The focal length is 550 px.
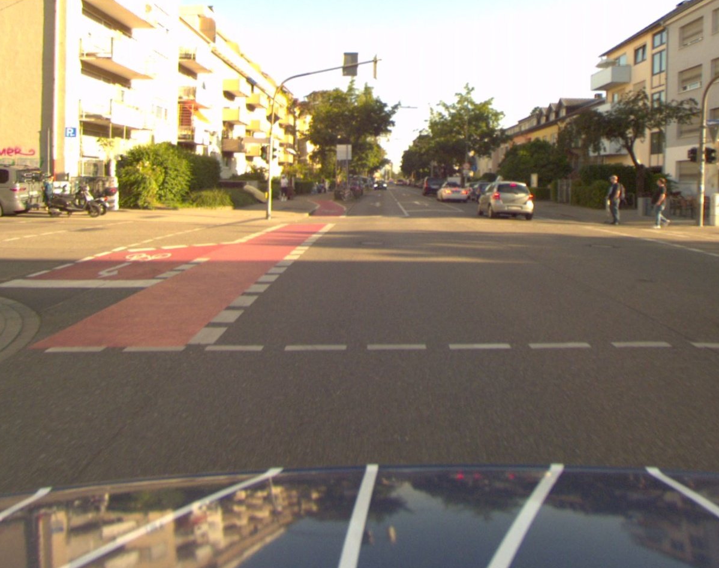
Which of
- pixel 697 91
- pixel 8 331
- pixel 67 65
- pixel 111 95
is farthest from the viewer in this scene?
pixel 697 91

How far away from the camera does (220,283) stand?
27.7 feet

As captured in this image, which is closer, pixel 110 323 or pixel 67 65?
pixel 110 323

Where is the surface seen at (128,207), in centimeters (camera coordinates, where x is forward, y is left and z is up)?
(2363, 1000, 336)

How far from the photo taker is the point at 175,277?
8949 millimetres

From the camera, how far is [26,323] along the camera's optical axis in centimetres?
652

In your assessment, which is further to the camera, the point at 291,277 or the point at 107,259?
the point at 107,259

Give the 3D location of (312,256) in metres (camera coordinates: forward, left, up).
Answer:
(11.21, 0.96, 0.61)

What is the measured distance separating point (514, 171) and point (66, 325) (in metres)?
43.5

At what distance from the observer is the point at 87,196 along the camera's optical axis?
1962 centimetres

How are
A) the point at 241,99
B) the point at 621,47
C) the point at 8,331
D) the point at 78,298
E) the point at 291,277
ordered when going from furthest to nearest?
the point at 241,99 > the point at 621,47 > the point at 291,277 > the point at 78,298 > the point at 8,331

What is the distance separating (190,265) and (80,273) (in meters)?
1.78

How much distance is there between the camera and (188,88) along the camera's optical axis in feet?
117

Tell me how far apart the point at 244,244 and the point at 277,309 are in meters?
6.63

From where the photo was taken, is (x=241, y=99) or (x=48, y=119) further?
(x=241, y=99)

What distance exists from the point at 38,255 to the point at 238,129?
1731 inches

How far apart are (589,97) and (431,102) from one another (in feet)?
57.0

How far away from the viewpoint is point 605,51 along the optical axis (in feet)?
137

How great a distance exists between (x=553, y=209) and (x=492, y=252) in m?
18.5

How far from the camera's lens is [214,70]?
129ft

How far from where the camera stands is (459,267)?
9420 millimetres

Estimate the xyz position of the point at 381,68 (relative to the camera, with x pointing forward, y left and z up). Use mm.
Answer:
(19470, -803, 8108)

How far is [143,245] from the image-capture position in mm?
12799
